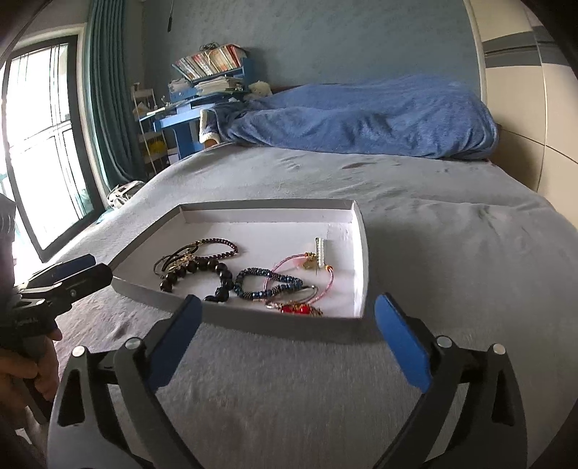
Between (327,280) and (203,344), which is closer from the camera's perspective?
(203,344)

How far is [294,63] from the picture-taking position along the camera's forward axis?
1330 millimetres

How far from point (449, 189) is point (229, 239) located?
0.476 metres

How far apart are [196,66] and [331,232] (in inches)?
72.98

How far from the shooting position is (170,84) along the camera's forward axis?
4.598 feet

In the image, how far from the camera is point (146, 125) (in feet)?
5.411

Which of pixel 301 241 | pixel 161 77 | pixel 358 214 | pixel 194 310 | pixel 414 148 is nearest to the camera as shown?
pixel 194 310

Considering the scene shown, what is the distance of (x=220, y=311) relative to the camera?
0.162 m

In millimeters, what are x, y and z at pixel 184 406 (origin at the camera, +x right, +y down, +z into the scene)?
(-74, 124, 114)

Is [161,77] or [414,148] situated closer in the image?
[414,148]

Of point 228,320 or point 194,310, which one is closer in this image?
point 194,310

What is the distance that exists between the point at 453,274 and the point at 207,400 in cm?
26.6

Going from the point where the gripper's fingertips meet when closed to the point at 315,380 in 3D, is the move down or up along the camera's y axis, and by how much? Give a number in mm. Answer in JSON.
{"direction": "down", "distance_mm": 65}

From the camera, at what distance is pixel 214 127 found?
0.937 meters

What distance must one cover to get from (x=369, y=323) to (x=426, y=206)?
11.06 inches

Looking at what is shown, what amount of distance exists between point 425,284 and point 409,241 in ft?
0.273

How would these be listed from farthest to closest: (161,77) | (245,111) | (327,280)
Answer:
(161,77) > (245,111) > (327,280)

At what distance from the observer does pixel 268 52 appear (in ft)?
4.291

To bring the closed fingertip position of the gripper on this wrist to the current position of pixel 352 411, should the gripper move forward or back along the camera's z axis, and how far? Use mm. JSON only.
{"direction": "back", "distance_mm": 22}

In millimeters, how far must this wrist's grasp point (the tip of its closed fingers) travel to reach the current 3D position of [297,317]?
24

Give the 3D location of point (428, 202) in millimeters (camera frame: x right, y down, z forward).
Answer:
(269, -66, 357)

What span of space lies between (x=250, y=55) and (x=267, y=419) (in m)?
2.037

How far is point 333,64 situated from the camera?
127.0 cm

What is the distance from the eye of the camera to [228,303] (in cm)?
20.1

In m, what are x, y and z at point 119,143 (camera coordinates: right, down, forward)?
(-1.467, -0.820, 1.416)

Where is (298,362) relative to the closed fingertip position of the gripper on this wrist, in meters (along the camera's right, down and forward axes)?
(0.008, 0.057, 0.019)

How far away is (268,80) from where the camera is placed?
1447 millimetres
